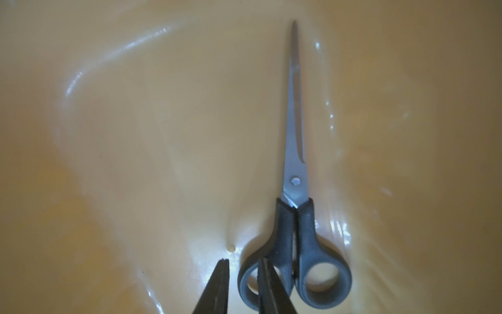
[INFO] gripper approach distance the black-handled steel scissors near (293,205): 0.012 meters
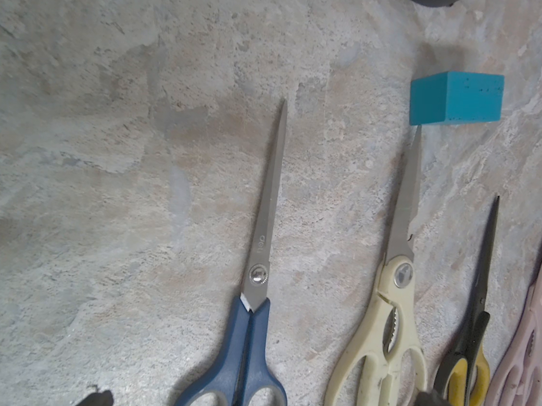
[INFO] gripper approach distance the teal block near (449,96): 0.123 meters
